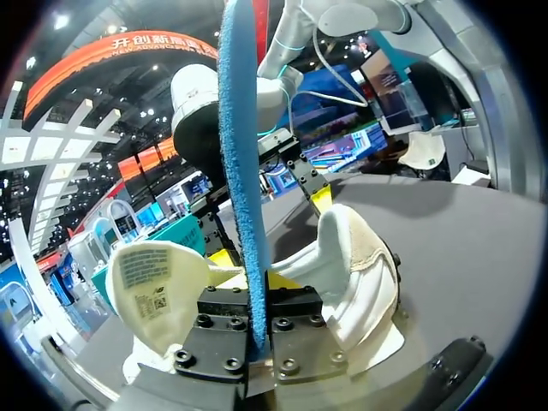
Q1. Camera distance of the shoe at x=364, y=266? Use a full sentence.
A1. In camera coordinates, the shoe at x=364, y=266 has a depth of 83 millimetres.

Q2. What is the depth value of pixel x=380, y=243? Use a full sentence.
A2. In this image, the depth of pixel x=380, y=243 is roughly 93 millimetres.

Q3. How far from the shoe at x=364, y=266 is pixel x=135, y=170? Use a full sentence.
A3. Measured in 3D, the distance from pixel x=135, y=170 to the shoe at x=364, y=266 is 7470 millimetres.

